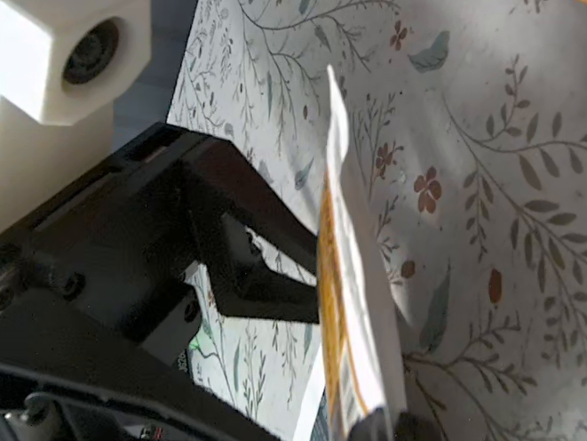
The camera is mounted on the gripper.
Find the depth of the point at [51, 368]. A rough figure will do.

15 cm

distance camera the point at [9, 184]
A rough figure will do.

18 cm

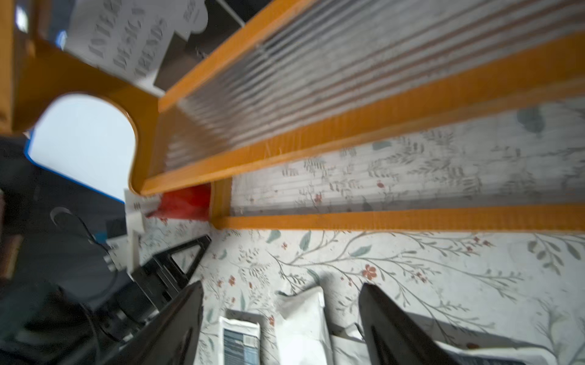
Find the depth of the point at [80, 26]. A rough figure will do.

25 cm

distance camera the point at [88, 46]
A rough figure will do.

26 cm

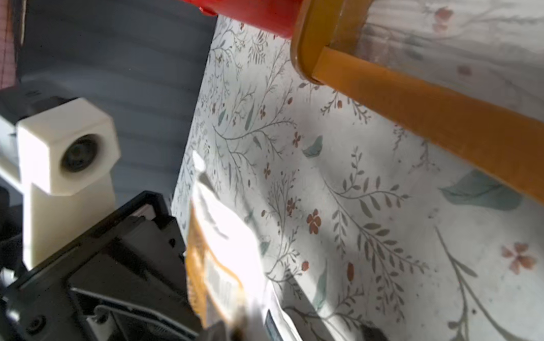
Find the depth of the point at [228, 184]. A rough figure will do.

41 cm

distance camera the point at [422, 134]
A rough figure will do.

13 cm

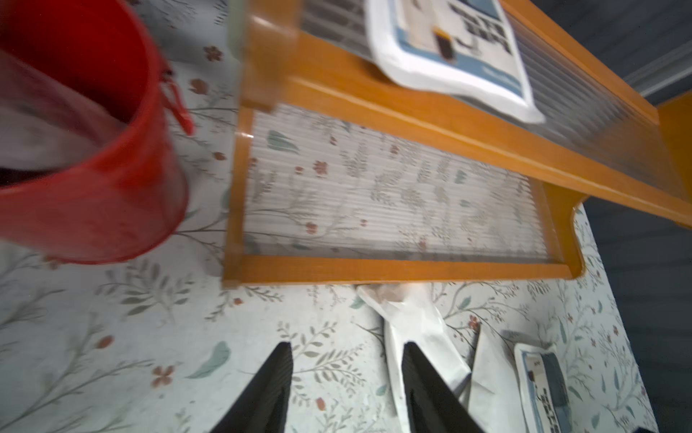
Find the depth of the point at [139, 138]. A rough figure will do.

9 cm

distance camera the point at [81, 330]
A rough figure will do.

14 cm

